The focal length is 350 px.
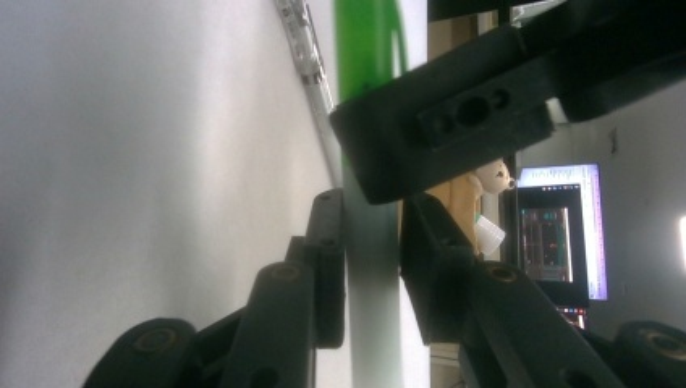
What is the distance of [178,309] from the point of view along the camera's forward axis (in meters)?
0.11

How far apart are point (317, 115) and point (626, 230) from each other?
318.0 centimetres

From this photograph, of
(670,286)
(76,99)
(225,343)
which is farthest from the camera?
(670,286)

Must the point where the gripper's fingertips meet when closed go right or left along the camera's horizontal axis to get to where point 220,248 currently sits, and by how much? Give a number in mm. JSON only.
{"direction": "left", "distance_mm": 54}

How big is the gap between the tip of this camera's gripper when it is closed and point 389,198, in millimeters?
41

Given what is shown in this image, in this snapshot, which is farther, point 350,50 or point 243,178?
point 243,178

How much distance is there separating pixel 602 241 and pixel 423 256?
10.527 feet

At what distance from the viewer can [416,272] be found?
0.264 feet

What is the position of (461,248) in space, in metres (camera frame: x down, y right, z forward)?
(0.011, 0.024, 0.071)

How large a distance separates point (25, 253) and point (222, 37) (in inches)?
3.76

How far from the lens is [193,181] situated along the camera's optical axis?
11.9cm

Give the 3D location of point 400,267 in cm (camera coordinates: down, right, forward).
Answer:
(1.9, 1.5, 9.2)

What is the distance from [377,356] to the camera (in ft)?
0.29

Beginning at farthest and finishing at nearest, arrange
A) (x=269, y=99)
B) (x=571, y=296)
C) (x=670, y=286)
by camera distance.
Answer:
(x=670, y=286)
(x=571, y=296)
(x=269, y=99)

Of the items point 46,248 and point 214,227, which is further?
point 214,227

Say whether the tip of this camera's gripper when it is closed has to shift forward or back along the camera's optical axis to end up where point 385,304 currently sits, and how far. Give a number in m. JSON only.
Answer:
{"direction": "back", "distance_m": 0.026}

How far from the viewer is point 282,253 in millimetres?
166

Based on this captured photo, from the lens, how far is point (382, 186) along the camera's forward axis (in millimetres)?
70

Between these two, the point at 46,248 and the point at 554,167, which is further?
the point at 554,167

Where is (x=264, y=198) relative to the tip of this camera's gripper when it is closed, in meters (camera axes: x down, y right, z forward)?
(-0.005, -0.043, 0.043)

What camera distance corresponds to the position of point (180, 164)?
0.375 feet

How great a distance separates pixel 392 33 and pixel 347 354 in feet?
0.70

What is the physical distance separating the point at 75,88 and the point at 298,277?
0.07 metres

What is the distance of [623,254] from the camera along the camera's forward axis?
8.394 feet

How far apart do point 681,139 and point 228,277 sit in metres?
3.30

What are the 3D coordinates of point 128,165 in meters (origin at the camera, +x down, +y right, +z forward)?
(-0.008, -0.060, 0.098)

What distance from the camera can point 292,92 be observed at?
0.18m
